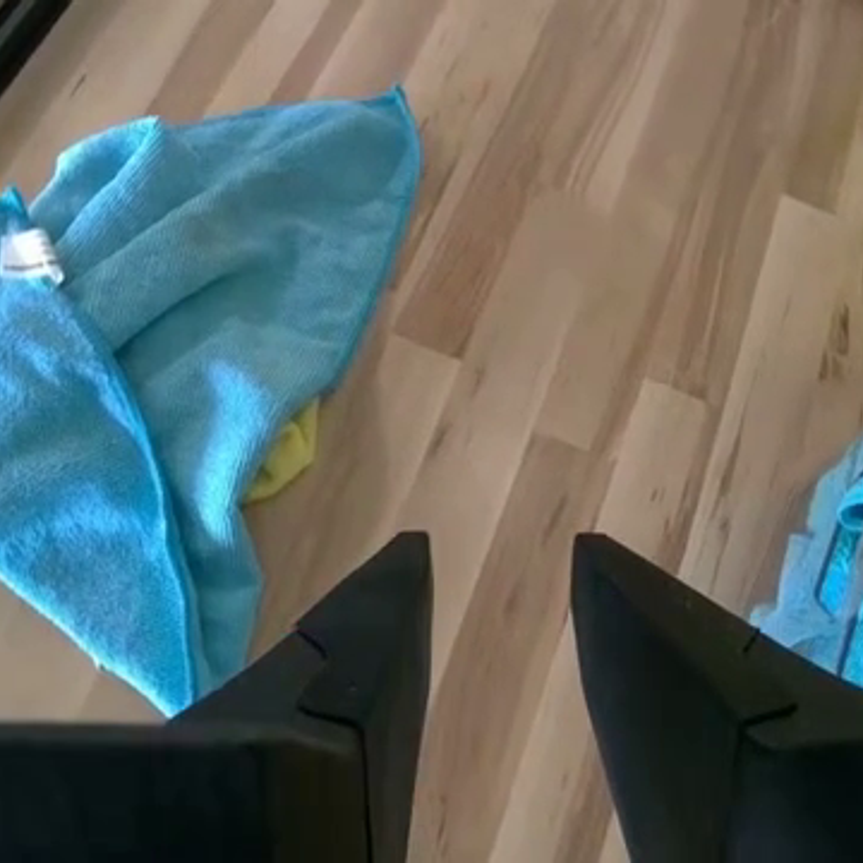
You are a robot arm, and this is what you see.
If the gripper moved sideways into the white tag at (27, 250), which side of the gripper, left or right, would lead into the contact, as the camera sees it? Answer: Left.
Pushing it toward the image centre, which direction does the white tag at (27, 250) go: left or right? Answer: Right.
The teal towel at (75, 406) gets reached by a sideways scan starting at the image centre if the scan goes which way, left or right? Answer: Left.
